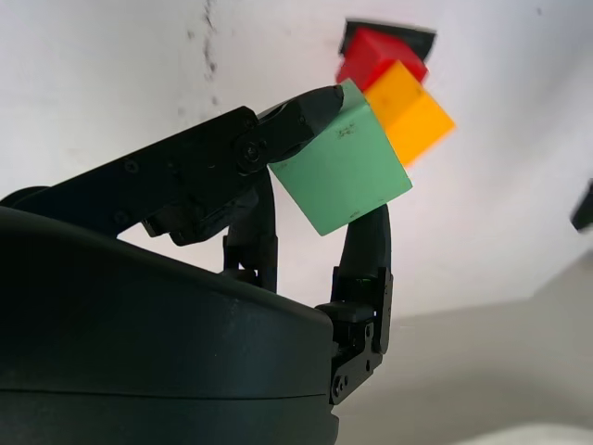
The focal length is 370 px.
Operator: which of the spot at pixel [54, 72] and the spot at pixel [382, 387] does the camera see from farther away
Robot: The spot at pixel [382, 387].
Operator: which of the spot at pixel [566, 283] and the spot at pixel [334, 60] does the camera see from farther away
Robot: The spot at pixel [566, 283].
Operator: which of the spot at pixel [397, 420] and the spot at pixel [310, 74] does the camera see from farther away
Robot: The spot at pixel [397, 420].
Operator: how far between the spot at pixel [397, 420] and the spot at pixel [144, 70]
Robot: 66.5 cm.
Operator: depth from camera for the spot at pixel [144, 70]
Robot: 28.0 cm.
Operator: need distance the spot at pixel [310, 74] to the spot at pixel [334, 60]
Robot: 2.3 cm.
